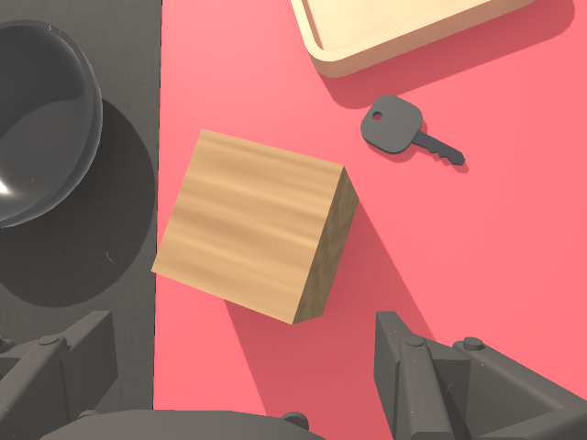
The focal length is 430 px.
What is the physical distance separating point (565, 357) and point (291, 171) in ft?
0.39

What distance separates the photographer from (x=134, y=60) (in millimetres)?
221

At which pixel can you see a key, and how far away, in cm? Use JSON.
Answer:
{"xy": [402, 129], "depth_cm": 17.8}

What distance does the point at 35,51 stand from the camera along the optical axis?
0.712ft

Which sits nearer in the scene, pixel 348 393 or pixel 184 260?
pixel 184 260

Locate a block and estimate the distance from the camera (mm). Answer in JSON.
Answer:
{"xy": [259, 226], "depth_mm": 136}

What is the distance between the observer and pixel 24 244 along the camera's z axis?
219 millimetres

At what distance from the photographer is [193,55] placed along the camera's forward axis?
0.21 meters

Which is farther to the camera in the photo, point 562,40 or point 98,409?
point 98,409

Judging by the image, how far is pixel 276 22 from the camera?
0.20 meters

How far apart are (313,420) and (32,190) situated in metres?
0.18

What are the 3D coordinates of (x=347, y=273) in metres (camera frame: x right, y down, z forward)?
(0.022, 0.022, 0.177)

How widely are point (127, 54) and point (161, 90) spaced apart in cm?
3.0

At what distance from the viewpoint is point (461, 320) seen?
16.4cm

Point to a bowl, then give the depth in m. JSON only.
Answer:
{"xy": [43, 118], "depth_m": 0.224}

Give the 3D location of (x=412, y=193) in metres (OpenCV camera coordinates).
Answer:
(0.049, -0.011, 0.176)

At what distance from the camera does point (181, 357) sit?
0.19m

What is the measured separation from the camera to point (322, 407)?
17.1 centimetres

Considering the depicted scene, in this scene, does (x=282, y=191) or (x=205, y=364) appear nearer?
(x=282, y=191)

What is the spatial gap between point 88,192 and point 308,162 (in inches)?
5.25
